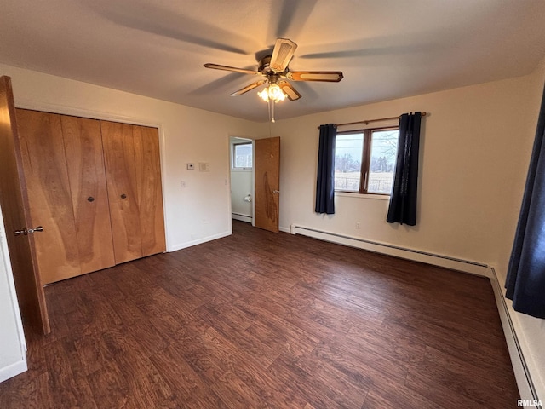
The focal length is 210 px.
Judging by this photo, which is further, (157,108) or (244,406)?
(157,108)

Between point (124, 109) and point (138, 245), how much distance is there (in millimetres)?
1911

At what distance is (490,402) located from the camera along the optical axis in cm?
125

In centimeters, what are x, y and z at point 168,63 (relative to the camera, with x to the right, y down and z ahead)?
(-101, -136, 205)

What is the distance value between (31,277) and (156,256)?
1.70 meters

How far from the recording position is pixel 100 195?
2.76m

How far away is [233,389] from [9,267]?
1.65 m

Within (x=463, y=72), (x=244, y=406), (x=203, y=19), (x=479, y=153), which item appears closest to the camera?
(x=244, y=406)

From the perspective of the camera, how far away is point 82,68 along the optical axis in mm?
2154

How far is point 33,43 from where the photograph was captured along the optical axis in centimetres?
172

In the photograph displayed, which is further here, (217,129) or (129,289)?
(217,129)

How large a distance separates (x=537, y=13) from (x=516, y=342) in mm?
2184

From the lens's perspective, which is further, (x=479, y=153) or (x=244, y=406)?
(x=479, y=153)

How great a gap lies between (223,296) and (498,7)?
3.07 meters

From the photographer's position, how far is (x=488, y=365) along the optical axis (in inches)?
58.6

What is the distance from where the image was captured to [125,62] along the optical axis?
80.0 inches

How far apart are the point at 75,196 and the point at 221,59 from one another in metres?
2.36

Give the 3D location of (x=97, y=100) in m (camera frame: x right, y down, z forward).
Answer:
(-2.15, -1.28, 2.61)

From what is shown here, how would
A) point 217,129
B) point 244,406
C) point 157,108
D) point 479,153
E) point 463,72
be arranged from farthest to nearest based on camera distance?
point 217,129, point 157,108, point 479,153, point 463,72, point 244,406

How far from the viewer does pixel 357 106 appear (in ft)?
11.2

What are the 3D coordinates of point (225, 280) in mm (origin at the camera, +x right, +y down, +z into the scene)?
(-579, 935, 2605)

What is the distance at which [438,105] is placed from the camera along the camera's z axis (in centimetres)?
277

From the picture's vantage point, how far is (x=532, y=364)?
126cm
